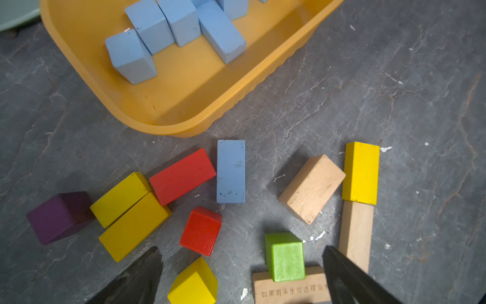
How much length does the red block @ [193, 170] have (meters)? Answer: About 0.060 m, I think.
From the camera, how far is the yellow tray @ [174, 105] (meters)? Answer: Approximately 0.187 m.
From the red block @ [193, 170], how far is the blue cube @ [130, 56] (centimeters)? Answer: That's roughly 11.6 cm.
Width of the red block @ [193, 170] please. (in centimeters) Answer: Something like 2.9 cm.
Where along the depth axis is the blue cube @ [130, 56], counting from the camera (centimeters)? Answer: Depth: 15.9 cm.
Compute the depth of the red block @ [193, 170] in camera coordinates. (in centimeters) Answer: Its depth is about 16.9 cm.
